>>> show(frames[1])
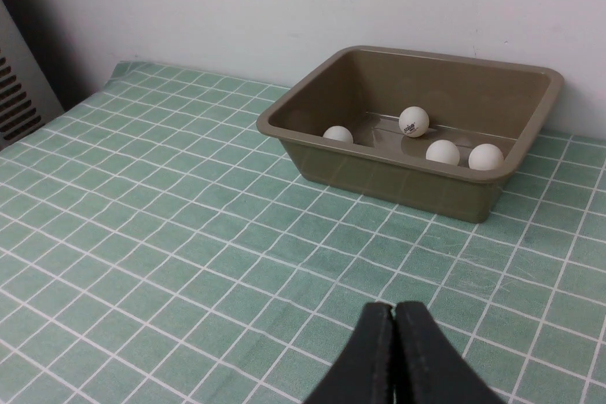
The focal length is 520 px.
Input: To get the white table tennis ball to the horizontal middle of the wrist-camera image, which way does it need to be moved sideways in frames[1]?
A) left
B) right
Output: A
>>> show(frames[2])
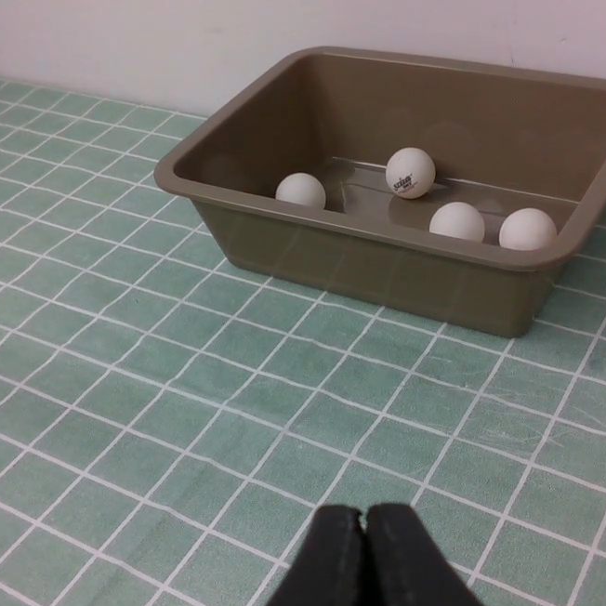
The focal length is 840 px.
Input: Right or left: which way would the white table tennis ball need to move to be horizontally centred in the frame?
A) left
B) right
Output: A
